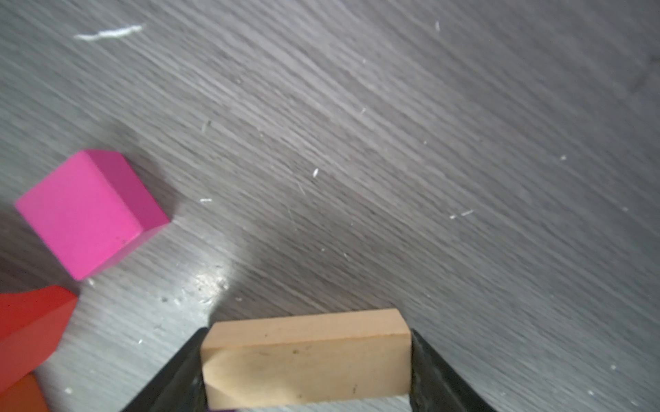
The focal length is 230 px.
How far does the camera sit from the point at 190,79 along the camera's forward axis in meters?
0.08

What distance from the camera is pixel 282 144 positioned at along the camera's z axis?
3.35 inches

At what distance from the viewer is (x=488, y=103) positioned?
84 mm

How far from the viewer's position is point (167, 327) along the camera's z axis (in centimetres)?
9.5

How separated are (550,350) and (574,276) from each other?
0.105 ft

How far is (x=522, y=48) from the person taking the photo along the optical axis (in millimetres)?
81

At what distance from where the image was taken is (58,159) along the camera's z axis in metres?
0.09

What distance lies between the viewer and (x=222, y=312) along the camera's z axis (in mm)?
94

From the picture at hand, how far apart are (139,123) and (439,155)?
0.362 ft

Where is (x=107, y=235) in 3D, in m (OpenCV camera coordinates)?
(-0.068, 0.009, 0.074)

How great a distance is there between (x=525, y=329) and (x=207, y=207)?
5.46 inches

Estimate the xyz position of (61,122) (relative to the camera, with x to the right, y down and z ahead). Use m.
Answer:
(-0.093, -0.029, 0.083)

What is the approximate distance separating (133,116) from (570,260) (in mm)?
176

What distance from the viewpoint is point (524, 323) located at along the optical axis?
97 millimetres
